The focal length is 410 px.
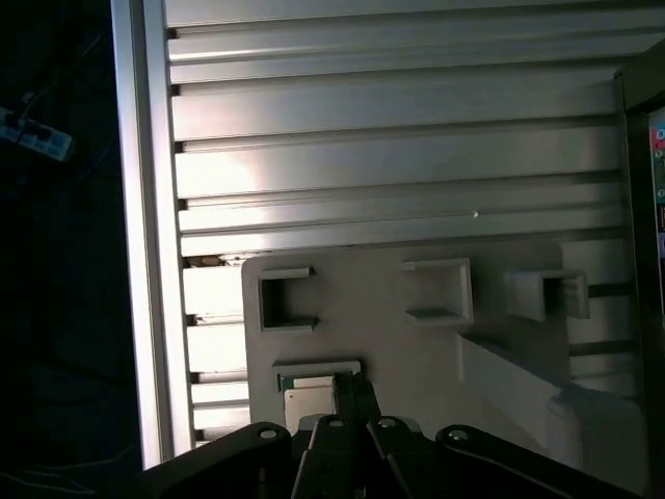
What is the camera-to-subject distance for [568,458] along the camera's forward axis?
0.140 metres

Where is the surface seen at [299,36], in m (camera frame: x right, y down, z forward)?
(-0.021, -0.153, 0.284)

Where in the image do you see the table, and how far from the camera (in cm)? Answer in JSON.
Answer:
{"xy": [395, 156], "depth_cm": 28.3}

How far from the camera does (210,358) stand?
28.4 centimetres

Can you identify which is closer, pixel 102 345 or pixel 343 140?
pixel 343 140

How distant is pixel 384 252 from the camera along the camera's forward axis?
0.914 ft

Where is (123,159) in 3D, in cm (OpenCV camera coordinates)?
(-14.4, -6.8, 28.3)

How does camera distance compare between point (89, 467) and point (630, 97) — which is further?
point (89, 467)

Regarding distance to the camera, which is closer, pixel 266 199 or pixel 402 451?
pixel 402 451

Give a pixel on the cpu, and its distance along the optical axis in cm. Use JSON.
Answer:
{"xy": [310, 399], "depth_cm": 26.2}

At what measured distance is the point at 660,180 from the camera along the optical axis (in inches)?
10.12

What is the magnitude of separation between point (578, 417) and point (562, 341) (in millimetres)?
159

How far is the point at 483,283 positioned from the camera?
0.279 meters

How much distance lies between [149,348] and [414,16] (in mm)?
294

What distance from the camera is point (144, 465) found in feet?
0.926

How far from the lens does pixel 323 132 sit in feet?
0.932

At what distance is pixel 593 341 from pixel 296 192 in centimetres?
23.0

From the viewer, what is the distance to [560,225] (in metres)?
0.283

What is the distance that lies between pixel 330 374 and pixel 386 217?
111 millimetres
